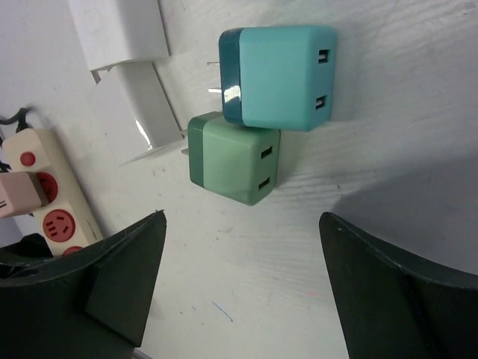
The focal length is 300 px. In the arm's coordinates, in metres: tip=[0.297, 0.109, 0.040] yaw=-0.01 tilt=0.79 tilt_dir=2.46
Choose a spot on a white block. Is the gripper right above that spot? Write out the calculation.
White block: pixel (118, 31)
Going straight down, the gripper lands at: (278, 196)
Error right in the picture ~ -0.084 m
Error up in the picture ~ 0.089 m
Picture right, in the arm's axes = (cos(yaw), sin(yaw)) = (cos(-0.01), sin(-0.01)) = (1.000, -0.010)
Picture up, in the arm's axes = (-sin(yaw), cos(yaw)) = (0.010, 1.000)
Move = error right * picture right + error up * picture up = -0.084 * (1.000, -0.010) + 0.089 * (0.010, 1.000) = (-0.083, 0.090) m
Goal = tip + move = (0.297, 0.109) + (-0.083, 0.090) = (0.214, 0.199) m
Distance to move = sqrt((-0.083)**2 + 0.090**2) = 0.122 m
Lined up (within 0.02 m)? 0.122 >= 0.02, so no
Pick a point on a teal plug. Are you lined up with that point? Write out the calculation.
Teal plug: pixel (278, 70)
Going straight down, the gripper lands at: (278, 196)
Error right in the picture ~ 0.015 m
Error up in the picture ~ 0.071 m
Picture right, in the arm's axes = (cos(yaw), sin(yaw)) = (cos(-0.01), sin(-0.01)) = (1.000, -0.010)
Picture up, in the arm's axes = (-sin(yaw), cos(yaw)) = (0.010, 1.000)
Move = error right * picture right + error up * picture up = 0.015 * (1.000, -0.010) + 0.071 * (0.010, 1.000) = (0.016, 0.071) m
Goal = tip + move = (0.297, 0.109) + (0.016, 0.071) = (0.313, 0.180) m
Distance to move = sqrt(0.016**2 + 0.071**2) = 0.073 m
Lined up (within 0.02 m)? 0.073 >= 0.02, so no
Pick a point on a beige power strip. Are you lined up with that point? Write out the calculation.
Beige power strip: pixel (67, 221)
Going straight down, the gripper lands at: (278, 196)
Error right in the picture ~ -0.238 m
Error up in the picture ~ -0.087 m
Picture right, in the arm's axes = (cos(yaw), sin(yaw)) = (cos(-0.01), sin(-0.01)) = (1.000, -0.010)
Picture up, in the arm's axes = (-sin(yaw), cos(yaw)) = (0.010, 1.000)
Move = error right * picture right + error up * picture up = -0.238 * (1.000, -0.010) + (-0.087) * (0.010, 1.000) = (-0.239, -0.085) m
Goal = tip + move = (0.297, 0.109) + (-0.239, -0.085) = (0.058, 0.024) m
Distance to move = sqrt((-0.239)**2 + (-0.085)**2) = 0.254 m
Lined up (within 0.02 m)? 0.254 >= 0.02, so no
